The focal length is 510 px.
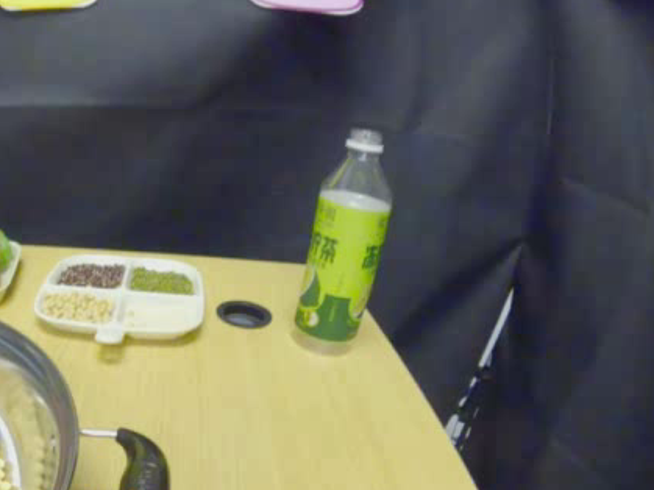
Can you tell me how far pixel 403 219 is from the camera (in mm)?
796

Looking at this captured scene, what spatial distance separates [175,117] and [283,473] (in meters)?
0.56

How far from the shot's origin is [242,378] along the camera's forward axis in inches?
15.10

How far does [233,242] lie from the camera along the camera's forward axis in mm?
756

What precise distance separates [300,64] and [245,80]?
0.09 metres

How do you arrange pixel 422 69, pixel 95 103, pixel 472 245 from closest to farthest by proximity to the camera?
pixel 95 103 < pixel 422 69 < pixel 472 245

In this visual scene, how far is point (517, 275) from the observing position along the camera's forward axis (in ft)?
2.76

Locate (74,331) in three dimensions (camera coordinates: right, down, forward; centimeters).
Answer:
(-21.5, 8.4, 38.4)

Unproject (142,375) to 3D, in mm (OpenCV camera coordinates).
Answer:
(-138, 114, 355)

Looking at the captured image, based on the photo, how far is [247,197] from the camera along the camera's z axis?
738mm

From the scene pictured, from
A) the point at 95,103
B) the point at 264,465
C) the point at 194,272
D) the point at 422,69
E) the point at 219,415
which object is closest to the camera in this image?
the point at 264,465

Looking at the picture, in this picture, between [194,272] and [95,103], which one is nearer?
[194,272]

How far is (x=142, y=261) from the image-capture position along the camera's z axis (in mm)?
533

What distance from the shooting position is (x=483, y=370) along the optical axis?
3.051ft

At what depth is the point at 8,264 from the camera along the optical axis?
0.46m

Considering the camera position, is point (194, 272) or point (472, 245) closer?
point (194, 272)

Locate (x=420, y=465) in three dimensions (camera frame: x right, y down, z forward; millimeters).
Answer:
(81, 167, 328)

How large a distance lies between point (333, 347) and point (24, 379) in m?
0.28

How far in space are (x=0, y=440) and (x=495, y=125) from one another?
814mm

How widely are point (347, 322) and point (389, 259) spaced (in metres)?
0.38

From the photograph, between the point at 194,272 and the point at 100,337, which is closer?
the point at 100,337

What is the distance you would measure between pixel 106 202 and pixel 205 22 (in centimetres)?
33.8

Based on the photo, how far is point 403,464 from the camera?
326mm
